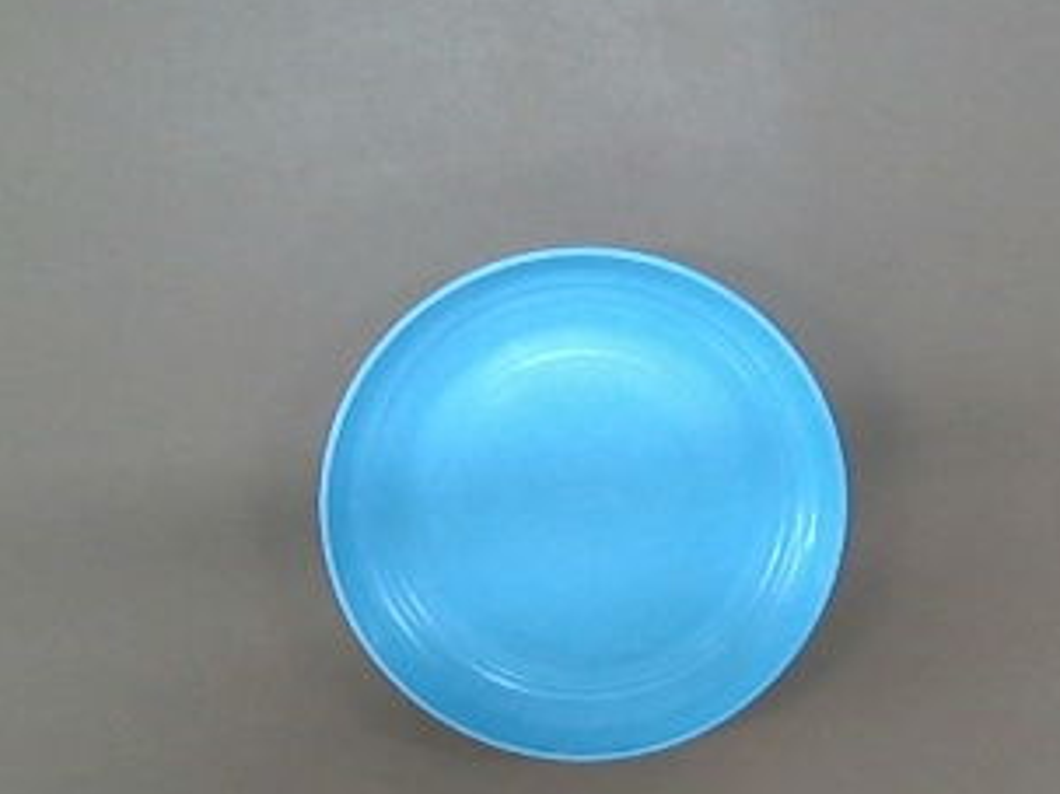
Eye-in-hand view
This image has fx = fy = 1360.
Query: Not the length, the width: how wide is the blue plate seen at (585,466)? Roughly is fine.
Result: About 20 centimetres across.
